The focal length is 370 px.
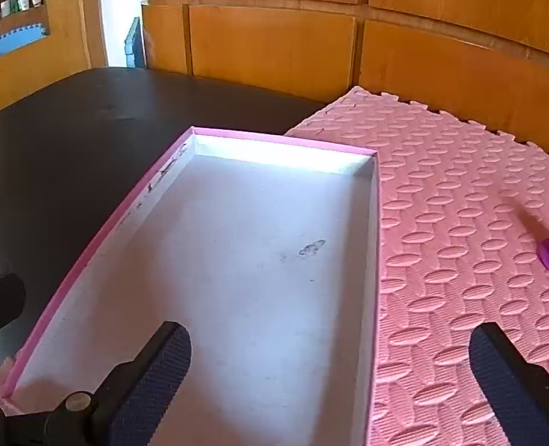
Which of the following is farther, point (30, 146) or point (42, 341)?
point (30, 146)

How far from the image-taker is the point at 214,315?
23.1cm

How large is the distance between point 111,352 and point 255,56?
22.95 inches

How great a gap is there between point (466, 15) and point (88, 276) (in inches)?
20.55

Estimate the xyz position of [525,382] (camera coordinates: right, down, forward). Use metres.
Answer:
(0.059, 0.039, 0.068)

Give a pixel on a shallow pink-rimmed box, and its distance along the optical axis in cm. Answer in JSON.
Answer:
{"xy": [242, 280], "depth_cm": 25.3}

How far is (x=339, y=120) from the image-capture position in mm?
450

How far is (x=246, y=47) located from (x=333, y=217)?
1.574 feet

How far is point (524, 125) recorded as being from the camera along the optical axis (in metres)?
0.426

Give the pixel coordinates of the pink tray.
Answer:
[368, 268]

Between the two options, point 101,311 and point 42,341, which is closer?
point 42,341

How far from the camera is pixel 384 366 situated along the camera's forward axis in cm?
20.4

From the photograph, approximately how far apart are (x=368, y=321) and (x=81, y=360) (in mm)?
181

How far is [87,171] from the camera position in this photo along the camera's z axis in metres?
0.436

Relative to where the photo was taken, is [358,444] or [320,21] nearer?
[358,444]

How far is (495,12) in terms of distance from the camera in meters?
0.365

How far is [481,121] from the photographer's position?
1.524ft

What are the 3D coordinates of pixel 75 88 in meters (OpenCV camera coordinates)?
(-0.480, -0.308, 0.743)

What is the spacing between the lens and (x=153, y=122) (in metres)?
0.539
